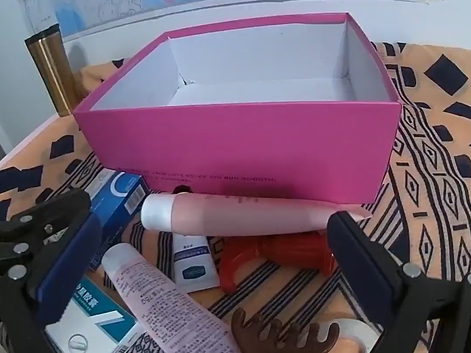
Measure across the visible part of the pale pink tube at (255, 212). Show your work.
Actual size ~ 2.8 cm
Edge pixels: (254, 235), (256, 197)
Size in the image = sqrt((256 - 254)**2 + (235 - 197)**2) = 38 px
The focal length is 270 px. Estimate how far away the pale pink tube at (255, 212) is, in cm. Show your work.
Distance = focal length * actual size / size in the image = 270 * 2.8 / 38 = 19.9 cm
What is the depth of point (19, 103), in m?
0.92
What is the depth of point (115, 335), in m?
0.14
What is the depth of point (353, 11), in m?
0.35
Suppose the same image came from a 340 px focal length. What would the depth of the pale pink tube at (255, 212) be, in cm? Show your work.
Distance = focal length * actual size / size in the image = 340 * 2.8 / 38 = 25.1 cm
